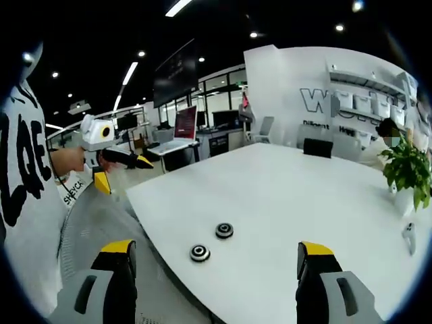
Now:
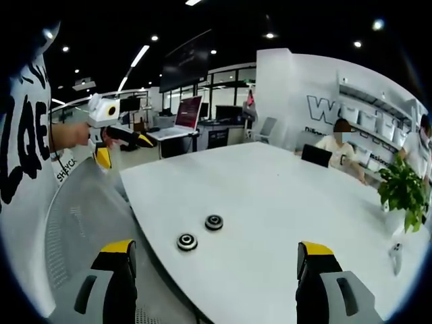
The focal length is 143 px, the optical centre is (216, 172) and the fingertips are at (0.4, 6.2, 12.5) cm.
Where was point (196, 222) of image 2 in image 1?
[207, 232]
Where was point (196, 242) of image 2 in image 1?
[208, 252]
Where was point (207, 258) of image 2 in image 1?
[220, 267]
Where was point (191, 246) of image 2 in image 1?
[204, 257]
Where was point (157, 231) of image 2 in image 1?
[170, 246]
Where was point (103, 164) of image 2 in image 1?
[103, 189]
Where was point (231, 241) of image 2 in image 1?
[242, 247]
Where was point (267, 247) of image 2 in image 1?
[278, 249]
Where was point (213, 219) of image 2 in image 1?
[223, 227]
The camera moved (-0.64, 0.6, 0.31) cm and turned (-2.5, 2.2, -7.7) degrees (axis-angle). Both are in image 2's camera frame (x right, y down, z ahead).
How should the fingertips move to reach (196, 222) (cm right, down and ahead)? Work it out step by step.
Same point in image 1: (207, 232)
Lens distortion: small
Corrected for the turn = (207, 232) rotated by (2.5, -2.2, 7.7) degrees = (194, 223)
Disparity in x = 194 − 196 = -2 px, too small to triangulate
Depth ≈ 33.1 cm
Right of the camera ≈ -4.9 cm
Down from the camera ≈ 12.1 cm
From the fingertips = (right, down, depth) − fingertips = (-4.9, 12.1, 33.1) − (0.4, 6.2, 12.5) = (-5.3, 5.9, 20.6) cm
Would the fingertips close on that exact spot? no
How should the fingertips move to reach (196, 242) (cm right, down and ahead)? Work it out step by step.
Same point in image 1: (208, 252)
Lens distortion: too large to triangulate
Depth ≈ 26.1 cm
Right of the camera ≈ -4.2 cm
Down from the camera ≈ 14.0 cm
From the fingertips = (right, down, depth) − fingertips = (-4.2, 14.0, 26.1) − (0.4, 6.2, 12.5) = (-4.6, 7.8, 13.6) cm
Would the fingertips close on that exact spot? no
